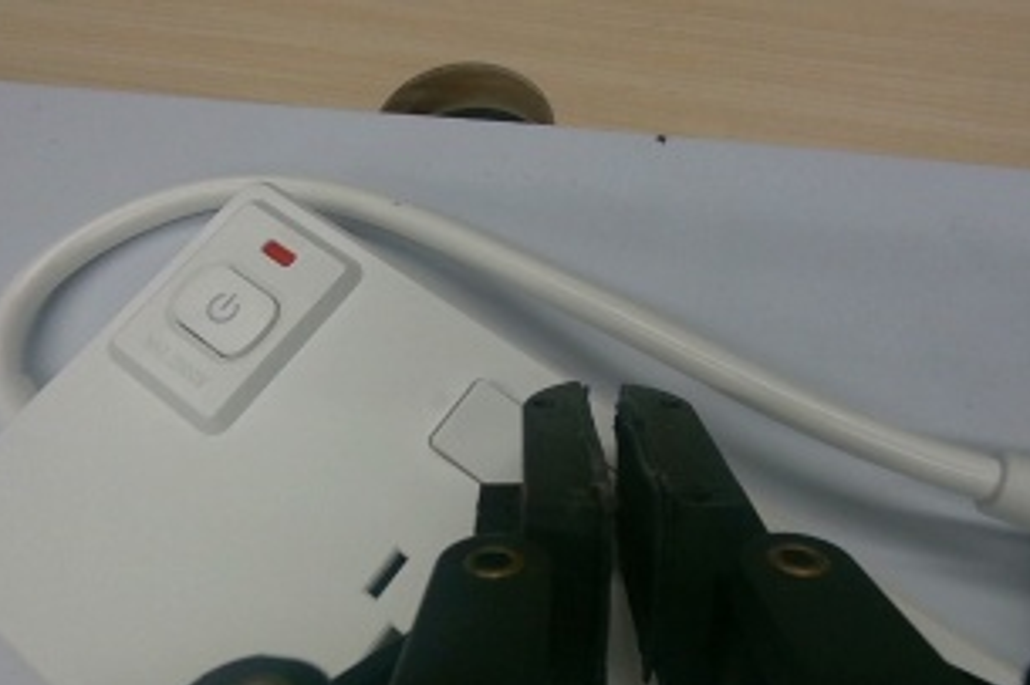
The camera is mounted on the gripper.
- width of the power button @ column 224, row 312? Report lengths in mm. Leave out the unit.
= 12
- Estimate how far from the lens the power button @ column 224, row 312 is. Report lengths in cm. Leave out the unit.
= 12.6
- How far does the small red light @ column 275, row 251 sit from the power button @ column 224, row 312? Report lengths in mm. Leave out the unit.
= 14
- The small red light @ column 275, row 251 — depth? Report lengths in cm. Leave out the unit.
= 13.0
